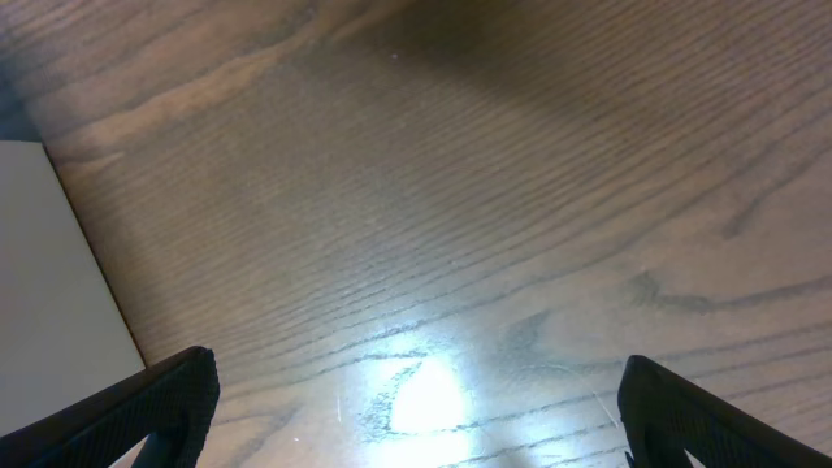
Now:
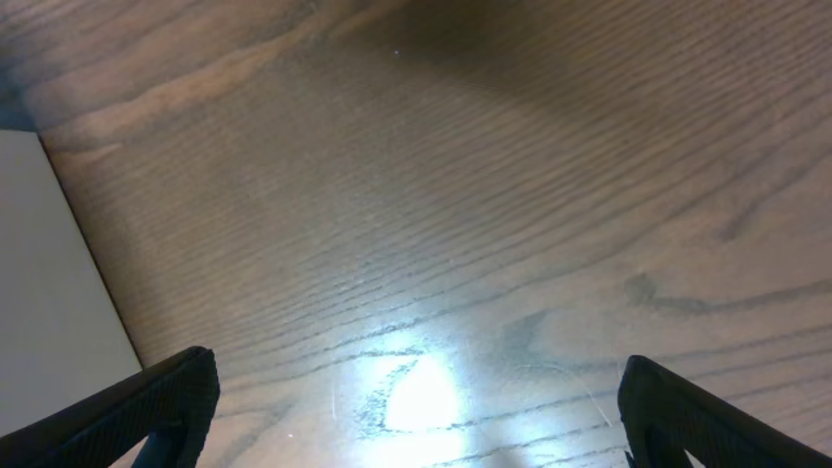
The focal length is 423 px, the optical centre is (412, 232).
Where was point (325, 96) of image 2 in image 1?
[325, 101]
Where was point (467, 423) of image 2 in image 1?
[472, 424]
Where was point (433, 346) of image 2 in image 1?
[437, 348]
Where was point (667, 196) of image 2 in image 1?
[669, 194]
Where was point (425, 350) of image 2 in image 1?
[429, 352]
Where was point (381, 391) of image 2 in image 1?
[386, 394]
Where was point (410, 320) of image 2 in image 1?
[413, 322]
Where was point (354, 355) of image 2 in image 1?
[358, 358]
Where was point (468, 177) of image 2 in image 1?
[469, 178]
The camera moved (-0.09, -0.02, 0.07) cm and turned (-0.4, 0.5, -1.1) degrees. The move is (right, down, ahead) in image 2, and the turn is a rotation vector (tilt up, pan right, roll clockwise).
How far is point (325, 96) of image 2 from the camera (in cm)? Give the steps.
Match in image 1: (325, 101)
Lens distortion: small
With the camera's turn undone = (325, 101) rotated by (0.4, -0.5, 1.1) degrees = (324, 96)
Disparity in x = 324 - 325 = -1 px, too small to triangulate
Depth ≈ 22.8 cm
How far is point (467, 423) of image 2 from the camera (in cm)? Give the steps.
Match in image 1: (472, 424)
Lens distortion: small
With the camera's turn undone = (472, 424) rotated by (0.4, -0.5, 1.1) degrees = (464, 421)
Disparity in x = 464 - 467 = -3 px, too small to triangulate
Depth ≈ 24.9 cm
